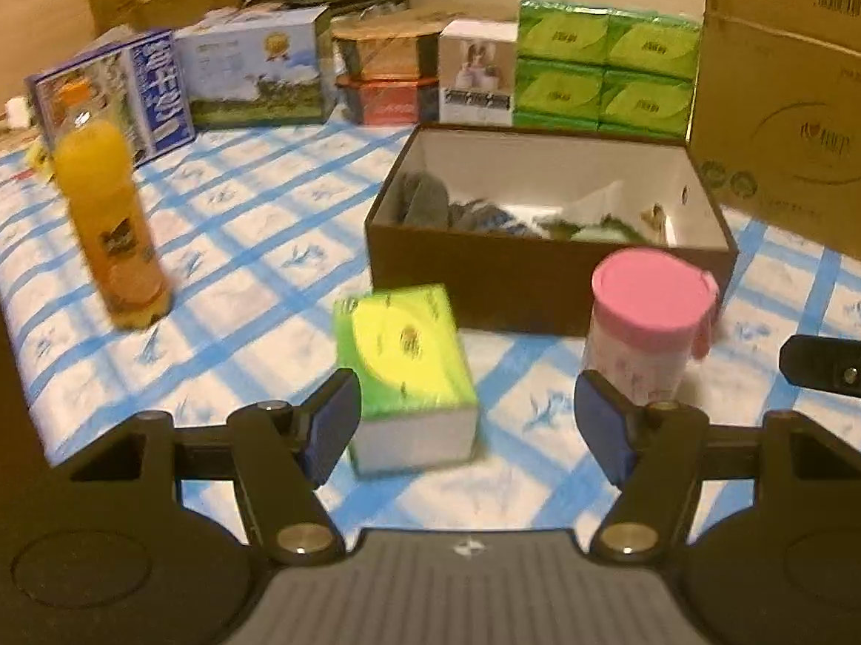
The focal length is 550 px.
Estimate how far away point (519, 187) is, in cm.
71.9
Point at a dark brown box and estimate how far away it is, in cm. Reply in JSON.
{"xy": [505, 282], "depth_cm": 50.0}
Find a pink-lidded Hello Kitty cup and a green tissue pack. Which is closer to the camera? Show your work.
Pink-lidded Hello Kitty cup: pixel (653, 316), depth: about 36.6 cm
Green tissue pack: pixel (398, 339), depth: about 41.8 cm
Compare the depths: 36.6 < 41.8
Answer: pink-lidded Hello Kitty cup
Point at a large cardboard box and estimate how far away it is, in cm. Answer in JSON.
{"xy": [846, 75], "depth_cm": 53.6}
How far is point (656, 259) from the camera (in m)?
0.418
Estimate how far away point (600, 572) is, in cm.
5.3
